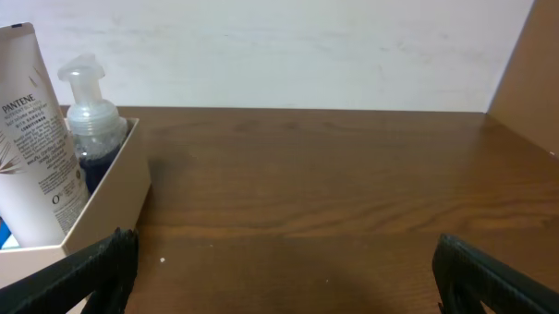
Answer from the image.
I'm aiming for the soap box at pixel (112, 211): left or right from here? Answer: Left for the soap box at pixel (112, 211).
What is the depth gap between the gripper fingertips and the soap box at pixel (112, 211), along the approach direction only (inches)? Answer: 5.5 inches in the pointing direction.
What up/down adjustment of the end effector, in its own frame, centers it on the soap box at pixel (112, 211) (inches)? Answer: Move 3.5 inches down.
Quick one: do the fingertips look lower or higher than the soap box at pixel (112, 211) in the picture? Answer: In the picture, the fingertips appear lower than the soap box at pixel (112, 211).
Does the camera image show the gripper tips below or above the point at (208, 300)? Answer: The gripper tips appear above the point at (208, 300) in the camera image.
